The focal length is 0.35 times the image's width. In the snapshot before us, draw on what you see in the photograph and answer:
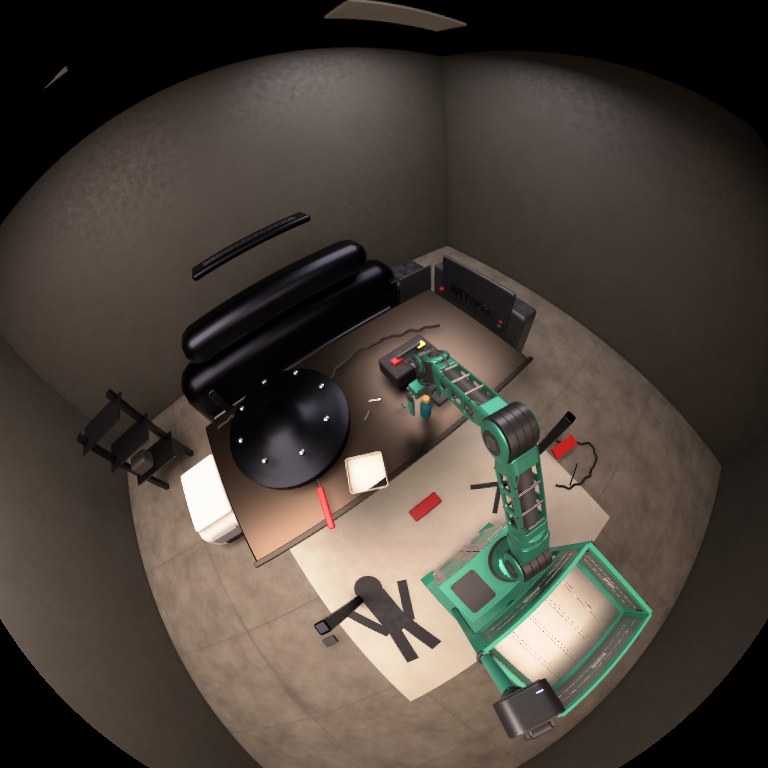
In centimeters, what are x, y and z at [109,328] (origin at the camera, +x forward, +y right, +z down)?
(146.8, -240.7, -48.7)

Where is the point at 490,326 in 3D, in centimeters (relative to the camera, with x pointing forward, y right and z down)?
(202.6, 85.2, -46.0)

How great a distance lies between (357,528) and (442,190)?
365.9cm

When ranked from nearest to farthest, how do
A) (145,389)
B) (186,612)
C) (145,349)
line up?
(186,612) < (145,349) < (145,389)

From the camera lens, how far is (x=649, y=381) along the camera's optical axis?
186.0 centimetres

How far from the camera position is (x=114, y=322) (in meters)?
1.482

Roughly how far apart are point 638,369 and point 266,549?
3400 mm

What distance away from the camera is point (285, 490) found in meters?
1.025

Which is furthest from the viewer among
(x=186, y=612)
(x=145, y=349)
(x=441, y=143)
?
(x=441, y=143)

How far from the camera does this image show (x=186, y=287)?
5.989 ft

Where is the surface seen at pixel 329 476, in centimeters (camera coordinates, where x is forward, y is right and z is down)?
(104.7, -22.2, 37.7)

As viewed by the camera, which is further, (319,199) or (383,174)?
(383,174)

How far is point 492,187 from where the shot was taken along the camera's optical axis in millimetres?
2268

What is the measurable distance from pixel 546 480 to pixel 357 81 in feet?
11.941

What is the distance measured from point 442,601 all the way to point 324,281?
2.082m

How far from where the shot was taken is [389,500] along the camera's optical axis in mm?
1675

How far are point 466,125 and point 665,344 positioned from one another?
9.866ft

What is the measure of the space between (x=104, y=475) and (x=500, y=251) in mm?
5007

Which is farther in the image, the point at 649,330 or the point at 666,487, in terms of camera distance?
the point at 649,330

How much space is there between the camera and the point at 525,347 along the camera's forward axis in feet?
7.475

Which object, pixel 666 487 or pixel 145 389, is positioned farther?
pixel 145 389

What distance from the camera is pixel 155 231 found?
1338mm

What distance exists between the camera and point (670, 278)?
48.10 inches
